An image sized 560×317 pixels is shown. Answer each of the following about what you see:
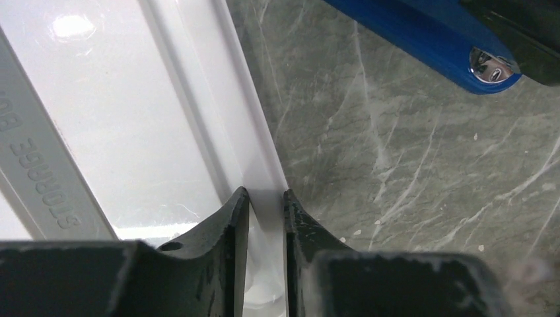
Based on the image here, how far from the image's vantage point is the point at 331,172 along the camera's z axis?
0.16 m

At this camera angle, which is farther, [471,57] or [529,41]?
[471,57]

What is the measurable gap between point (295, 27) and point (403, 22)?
5.1cm

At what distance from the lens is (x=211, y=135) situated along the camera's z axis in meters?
0.15

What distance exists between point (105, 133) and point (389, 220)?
0.541ft

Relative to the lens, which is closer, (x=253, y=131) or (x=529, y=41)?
(x=529, y=41)

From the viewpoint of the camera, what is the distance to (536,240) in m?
0.18

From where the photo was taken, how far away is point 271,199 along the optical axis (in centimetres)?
15.6

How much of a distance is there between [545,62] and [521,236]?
5.15 inches

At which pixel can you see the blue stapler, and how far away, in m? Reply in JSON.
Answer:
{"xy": [429, 39], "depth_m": 0.137}

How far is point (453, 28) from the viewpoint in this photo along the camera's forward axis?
11.3cm

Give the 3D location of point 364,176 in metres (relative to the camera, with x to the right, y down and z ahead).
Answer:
(0.049, 0.009, 0.163)

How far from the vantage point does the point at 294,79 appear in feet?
0.48

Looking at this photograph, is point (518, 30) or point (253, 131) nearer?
point (518, 30)

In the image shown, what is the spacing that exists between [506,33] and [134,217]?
0.19 m

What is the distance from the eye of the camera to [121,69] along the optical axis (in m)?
0.14

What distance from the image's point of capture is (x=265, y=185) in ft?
0.50

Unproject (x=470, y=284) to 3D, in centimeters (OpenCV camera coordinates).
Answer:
(2.2, 1.5, 3.3)
